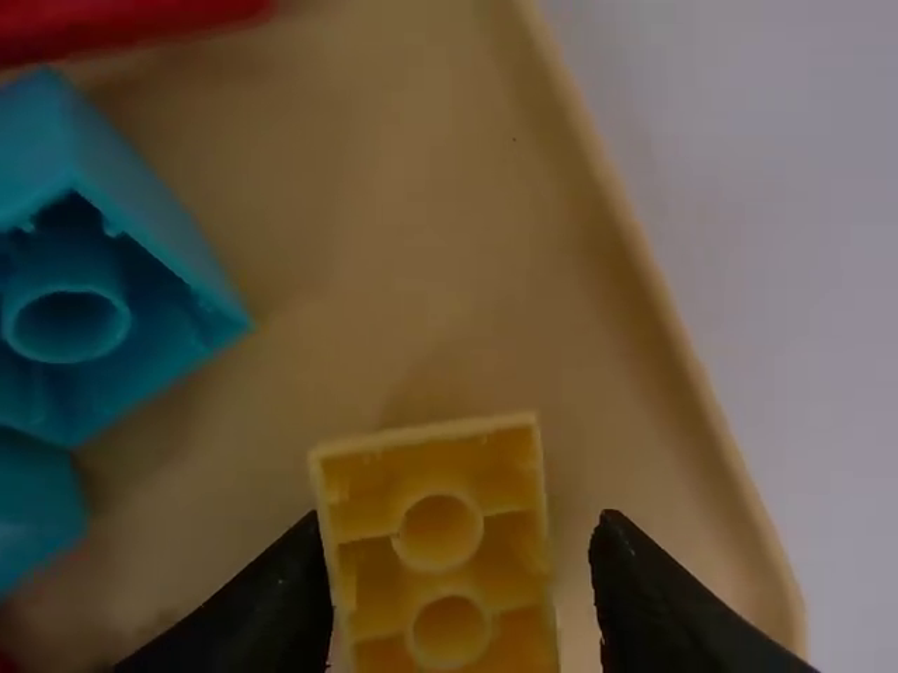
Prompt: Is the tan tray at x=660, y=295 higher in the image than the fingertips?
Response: Yes

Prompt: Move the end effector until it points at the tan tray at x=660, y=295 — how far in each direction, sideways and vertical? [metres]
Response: Right by 0.036 metres, up by 0.037 metres

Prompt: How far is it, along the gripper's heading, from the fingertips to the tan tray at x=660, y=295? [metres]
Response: Roughly 0.023 metres

